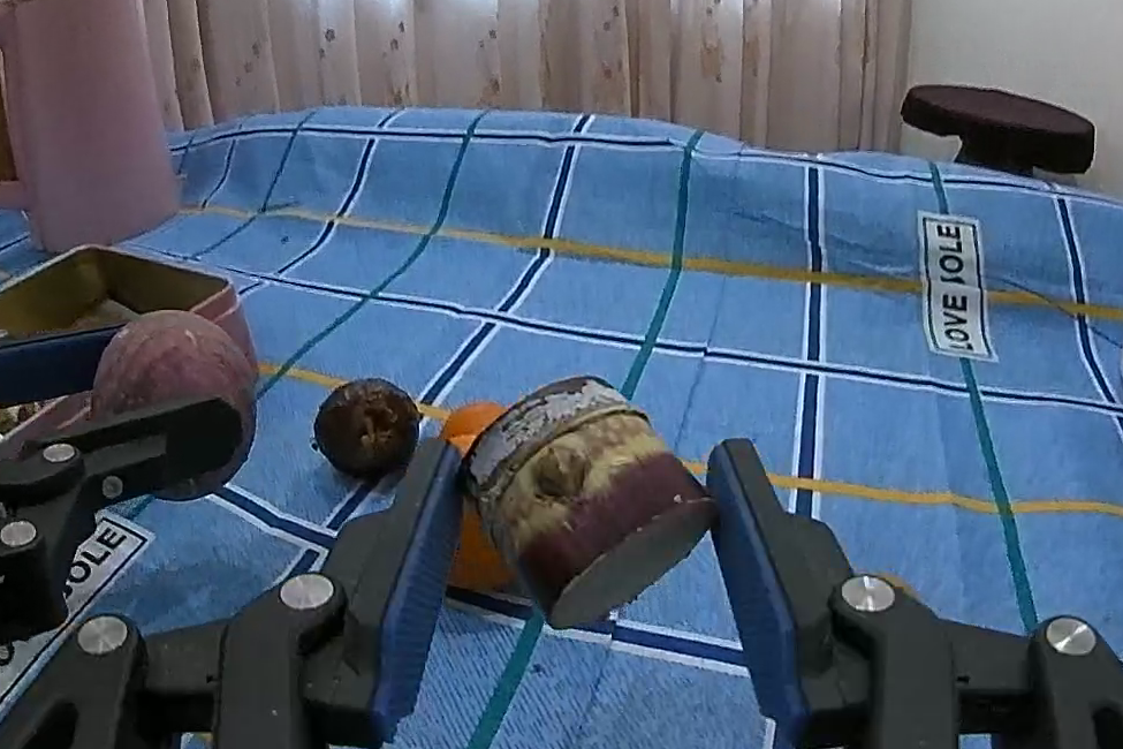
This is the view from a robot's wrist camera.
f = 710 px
Since the round purple fruit near <176, 380> won't move, the cut purple-brown root chunk must go to the left in the image to meet it.
toward the cut purple-brown root chunk, the camera-relative depth direction for the round purple fruit near <176, 380>: closer
